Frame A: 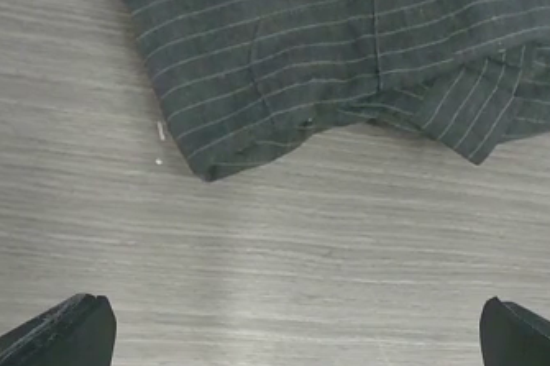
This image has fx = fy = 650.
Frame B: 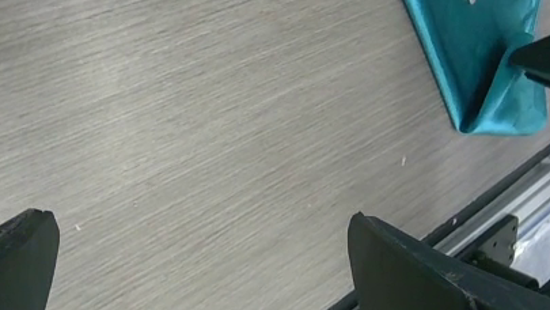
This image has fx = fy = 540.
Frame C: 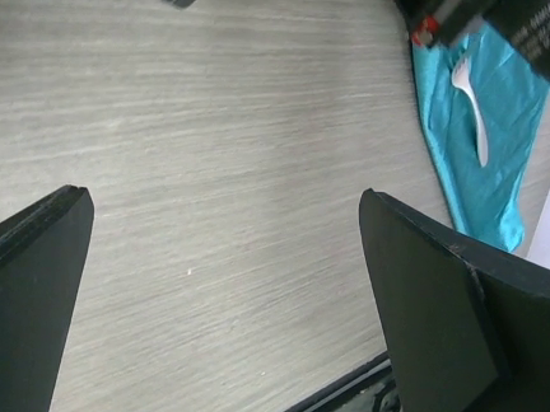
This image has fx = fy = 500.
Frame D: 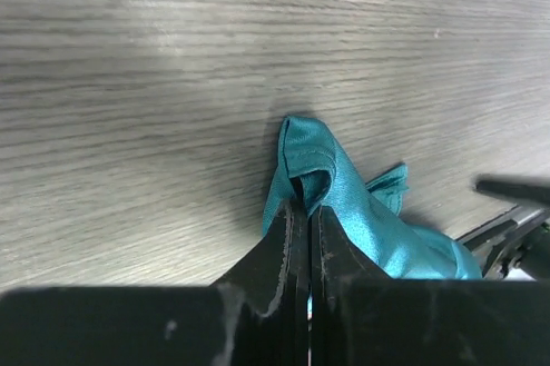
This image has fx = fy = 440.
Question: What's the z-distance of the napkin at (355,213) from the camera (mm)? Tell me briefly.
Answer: Approximately 169 mm.

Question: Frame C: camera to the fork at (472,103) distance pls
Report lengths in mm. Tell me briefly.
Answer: 467 mm, roughly.

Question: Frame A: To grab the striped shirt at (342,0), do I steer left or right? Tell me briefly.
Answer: Should be right.

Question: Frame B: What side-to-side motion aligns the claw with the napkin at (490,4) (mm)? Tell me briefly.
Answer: Something like 243 mm right.

